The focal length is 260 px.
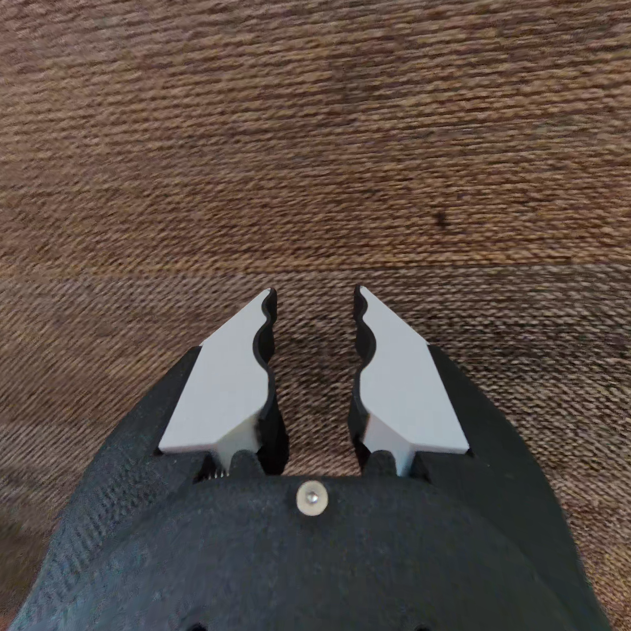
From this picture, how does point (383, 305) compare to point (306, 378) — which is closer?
point (383, 305)

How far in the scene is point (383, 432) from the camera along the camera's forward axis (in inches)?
2.67

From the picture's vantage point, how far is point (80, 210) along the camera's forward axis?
0.266m

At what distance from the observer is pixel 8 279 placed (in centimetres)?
29.4

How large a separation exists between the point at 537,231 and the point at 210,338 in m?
0.275

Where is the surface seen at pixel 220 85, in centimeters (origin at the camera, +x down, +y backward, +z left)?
(-19.6, -22.6, 8.1)

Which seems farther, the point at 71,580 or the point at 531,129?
the point at 531,129

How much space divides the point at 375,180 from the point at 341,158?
35mm

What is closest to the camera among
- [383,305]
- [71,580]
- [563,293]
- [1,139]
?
[71,580]

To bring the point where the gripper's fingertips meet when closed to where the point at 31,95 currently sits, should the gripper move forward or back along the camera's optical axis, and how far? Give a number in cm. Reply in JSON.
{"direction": "forward", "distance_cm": 9.2}

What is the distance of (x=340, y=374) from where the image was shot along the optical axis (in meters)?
0.278

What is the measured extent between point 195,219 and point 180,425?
23.9 cm

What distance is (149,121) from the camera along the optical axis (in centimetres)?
23.9

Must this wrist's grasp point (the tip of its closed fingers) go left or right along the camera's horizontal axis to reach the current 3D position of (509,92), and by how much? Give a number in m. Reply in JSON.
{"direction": "right", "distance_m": 0.150}

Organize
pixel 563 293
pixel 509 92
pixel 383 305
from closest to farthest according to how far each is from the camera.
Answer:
pixel 383 305, pixel 509 92, pixel 563 293

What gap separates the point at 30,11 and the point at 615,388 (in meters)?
0.624

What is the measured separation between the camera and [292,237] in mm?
250

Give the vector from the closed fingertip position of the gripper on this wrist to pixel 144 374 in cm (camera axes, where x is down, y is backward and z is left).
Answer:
(8.3, -15.1, 19.7)

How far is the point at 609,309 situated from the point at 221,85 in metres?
0.390

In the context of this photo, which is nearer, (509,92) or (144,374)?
(509,92)

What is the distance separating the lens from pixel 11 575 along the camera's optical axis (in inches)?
16.57

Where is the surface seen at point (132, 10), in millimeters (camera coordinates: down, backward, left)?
(-253, -219, 151)

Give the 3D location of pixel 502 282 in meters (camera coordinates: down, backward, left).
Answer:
(-0.030, -0.239, -0.169)

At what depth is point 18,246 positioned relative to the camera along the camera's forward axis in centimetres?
28.3

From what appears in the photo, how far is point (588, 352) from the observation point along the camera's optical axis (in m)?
0.245

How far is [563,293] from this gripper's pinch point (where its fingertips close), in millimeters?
236
